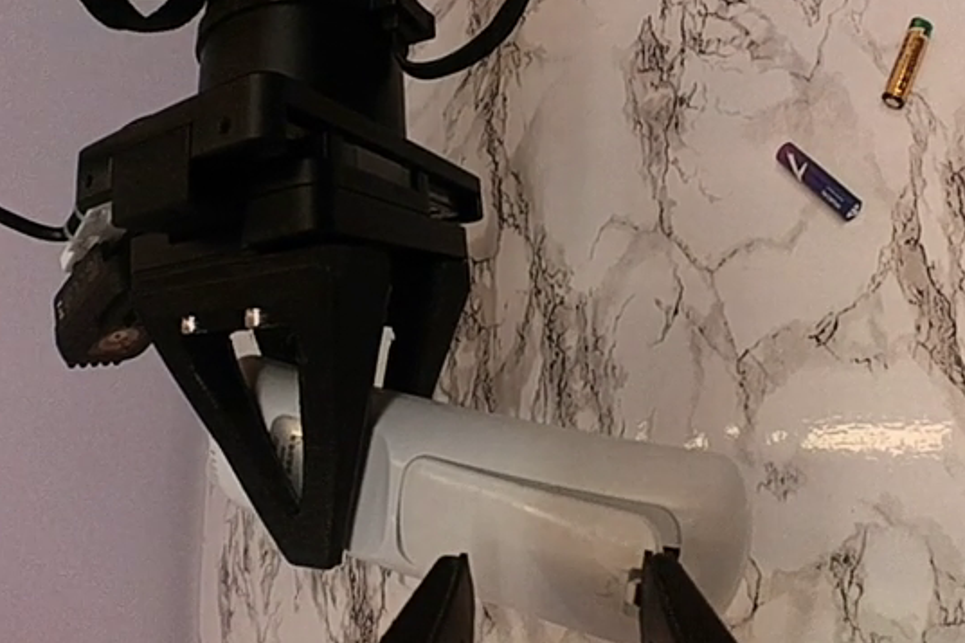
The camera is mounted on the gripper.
Query: In a Cartesian frame with y pointing up over the image, would subtracting the y of the gold battery at (908, 63) from the y of the dark blue battery at (803, 168) give a negative or positive number?
Options: positive | negative
Result: negative
Query: Sorting the dark blue battery at (803, 168) and the gold battery at (908, 63) by pixel row counted from the top, smallest first, which ends up first in the list: the dark blue battery at (803, 168) or the gold battery at (908, 63)?
Options: the gold battery | the dark blue battery
Result: the gold battery
Query: To protect a centred gripper from the dark blue battery at (803, 168), on which side should a bumper pad go, left or right?
Options: right | left
Result: right
